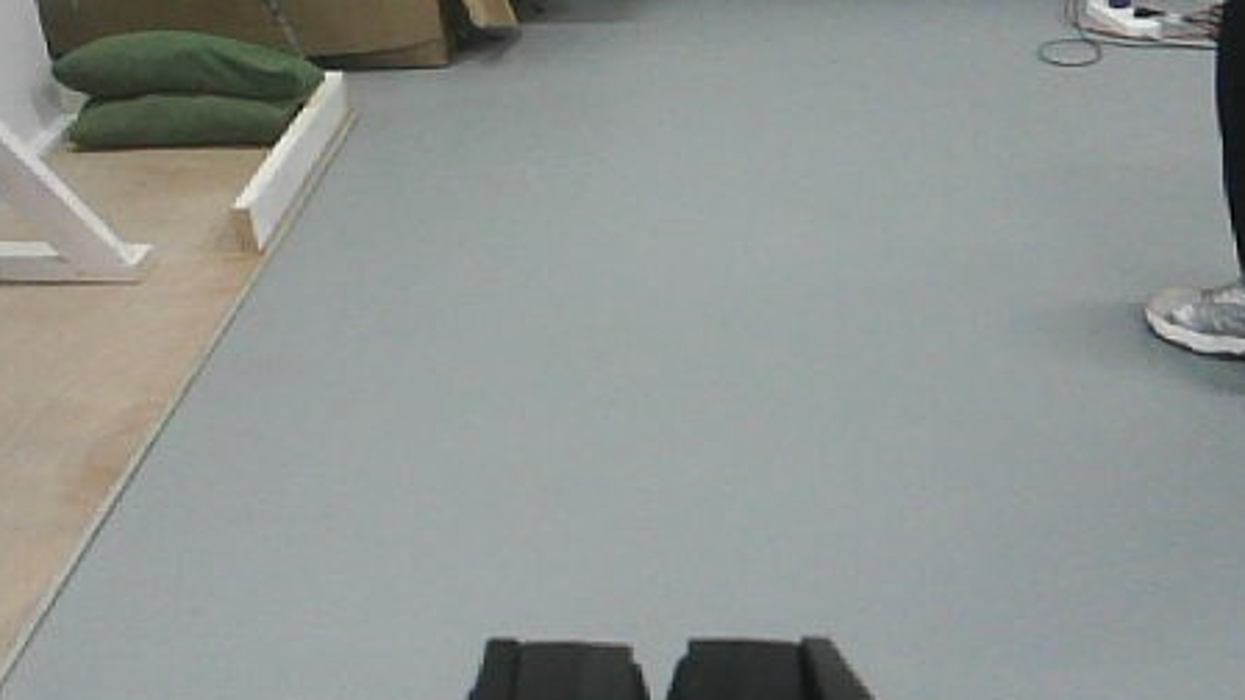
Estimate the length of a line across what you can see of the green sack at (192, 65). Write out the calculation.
Actual size ≈ 48.5 cm
Edges: (54, 63), (318, 67)
Size in the image = √((318 - 54)² + (67 - 63)²) = 264 px
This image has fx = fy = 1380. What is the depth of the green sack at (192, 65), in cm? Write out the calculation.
Depth = focal length · actual size / size in the image = 1380 · 48.5 / 264 = 253.5 cm
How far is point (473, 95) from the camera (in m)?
2.92
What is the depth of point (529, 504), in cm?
167.6
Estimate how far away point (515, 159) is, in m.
2.62
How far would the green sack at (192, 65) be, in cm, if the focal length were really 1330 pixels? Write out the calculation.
Depth = focal length · actual size / size in the image = 1330 · 48.5 / 264 = 244.3 cm
